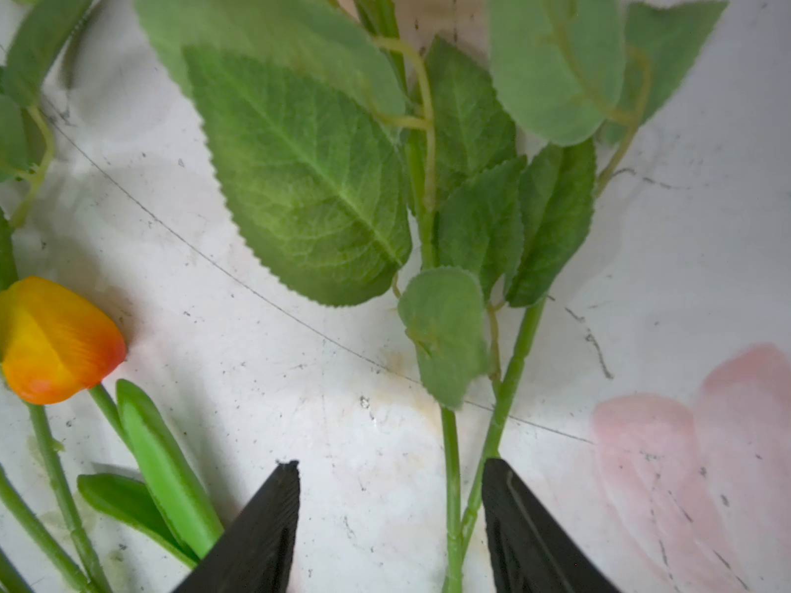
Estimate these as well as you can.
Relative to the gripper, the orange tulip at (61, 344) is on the left.
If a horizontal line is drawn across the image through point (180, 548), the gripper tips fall above it.
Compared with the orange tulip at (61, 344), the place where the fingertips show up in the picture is lower.
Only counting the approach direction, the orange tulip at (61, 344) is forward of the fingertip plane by 34 mm.
